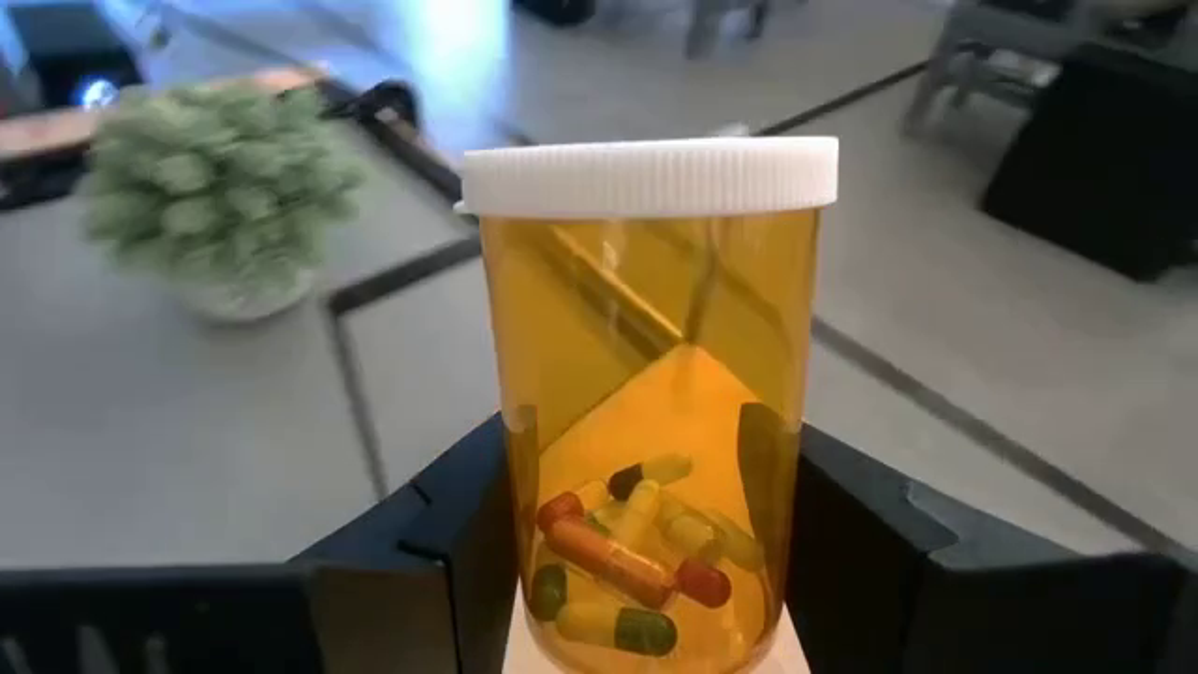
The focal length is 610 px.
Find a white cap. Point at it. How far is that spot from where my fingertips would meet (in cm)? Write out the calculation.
Where the fingertips would meet: at (654, 436), depth ≈ 10.9 cm
White cap: at (704, 176), depth ≈ 5.6 cm
Forward = object depth - fingertip depth = 5.6 - 10.9 = -5.3 cm
Right of the fingertips ≈ 0.0 cm
Down from the fingertips ≈ -3.3 cm
Total distance = √(forward² + right² + down²) = √((-5.3)² + 0.0² + (-3.3)²) = 6.2 cm
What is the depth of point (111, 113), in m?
0.339
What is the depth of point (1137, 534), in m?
1.332
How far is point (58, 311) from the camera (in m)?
0.402
